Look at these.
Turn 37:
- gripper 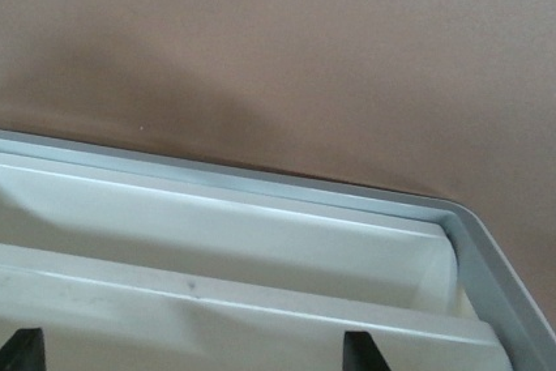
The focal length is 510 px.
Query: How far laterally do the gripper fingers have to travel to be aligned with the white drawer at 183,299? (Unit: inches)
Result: left by 0.2 inches
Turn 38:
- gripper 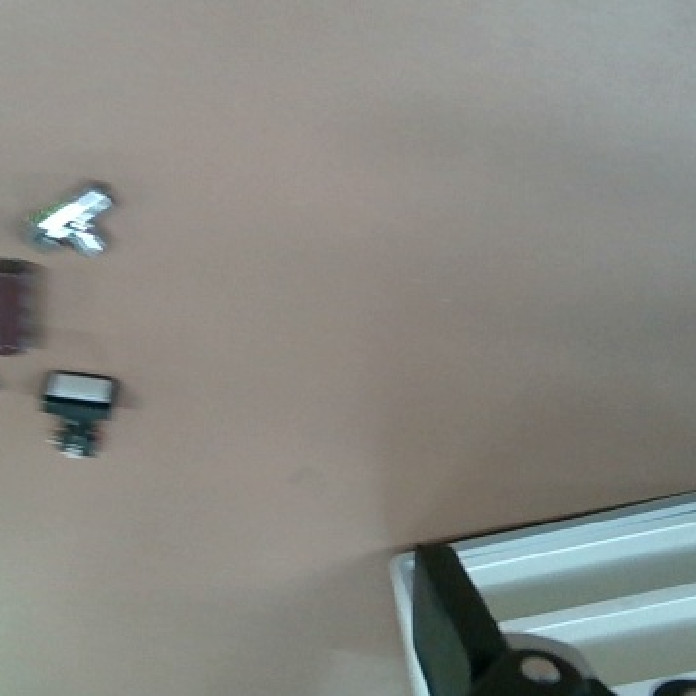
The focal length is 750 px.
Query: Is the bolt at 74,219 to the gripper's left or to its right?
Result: left
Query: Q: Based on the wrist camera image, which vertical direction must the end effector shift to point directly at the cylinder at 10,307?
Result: up
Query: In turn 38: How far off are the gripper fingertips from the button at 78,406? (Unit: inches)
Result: about 14.6 inches
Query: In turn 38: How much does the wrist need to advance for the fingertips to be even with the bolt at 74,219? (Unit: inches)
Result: about 12.9 inches
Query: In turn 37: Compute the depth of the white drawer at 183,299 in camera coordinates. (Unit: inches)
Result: about 7.4 inches
